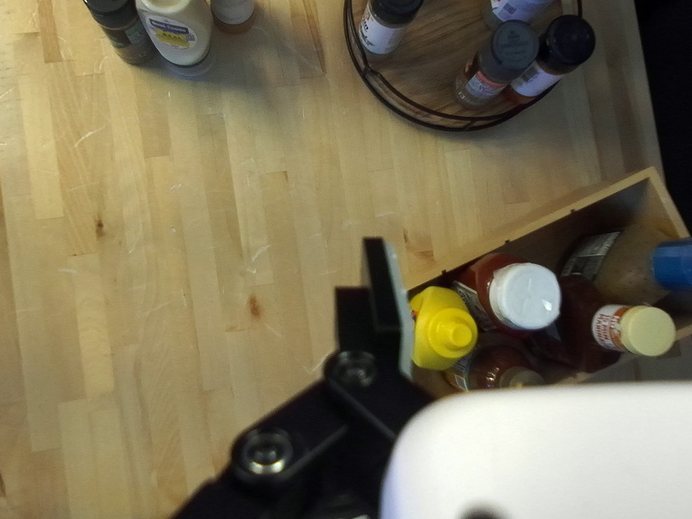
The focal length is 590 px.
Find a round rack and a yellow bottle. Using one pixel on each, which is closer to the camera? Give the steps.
Round rack: at (407, 76), depth ≈ 59.7 cm
Yellow bottle: at (444, 326), depth ≈ 45.9 cm
Compare the depths: 45.9 < 59.7
Closer to the camera: yellow bottle
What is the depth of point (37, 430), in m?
0.570
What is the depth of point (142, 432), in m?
0.579
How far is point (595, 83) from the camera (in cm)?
64.1
